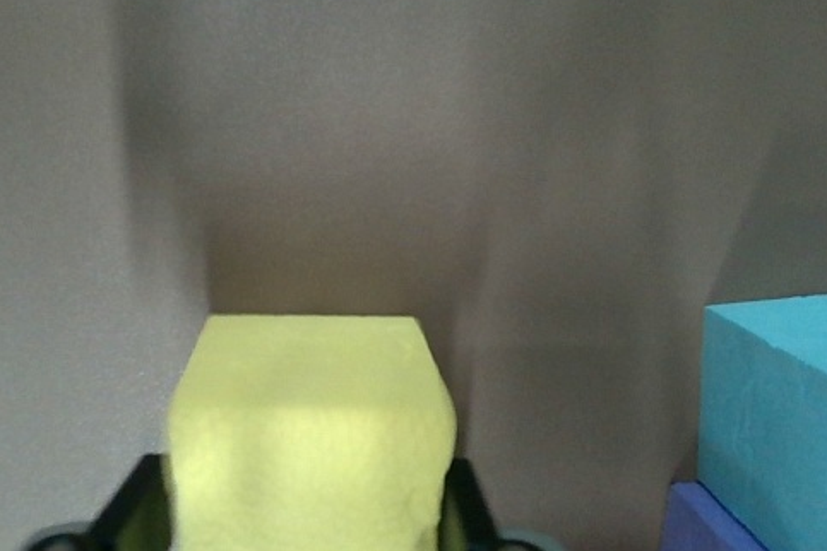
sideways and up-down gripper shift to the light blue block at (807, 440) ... 12.0cm to the right / 1.9cm up
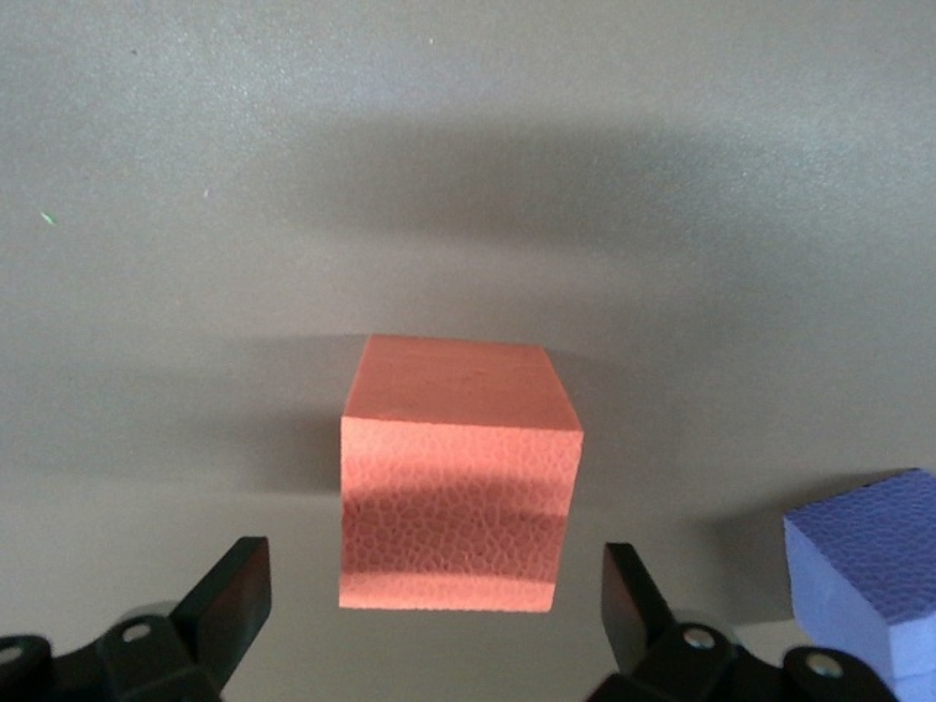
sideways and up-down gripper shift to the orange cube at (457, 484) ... 0.6cm to the right / 3.2cm up
